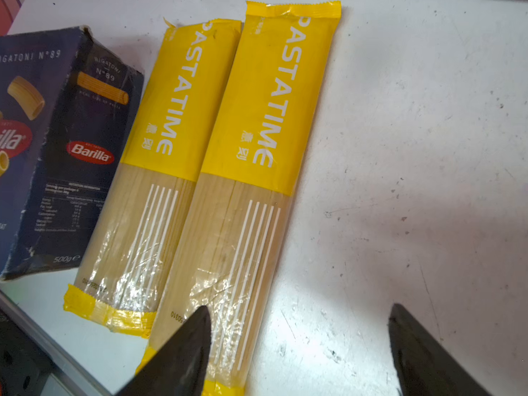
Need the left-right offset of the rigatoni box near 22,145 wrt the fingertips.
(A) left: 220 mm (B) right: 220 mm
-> (A) left: 220 mm
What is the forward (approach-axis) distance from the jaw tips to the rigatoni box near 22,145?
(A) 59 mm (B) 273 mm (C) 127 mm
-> (C) 127 mm
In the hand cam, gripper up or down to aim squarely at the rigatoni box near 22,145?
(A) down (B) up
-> (B) up
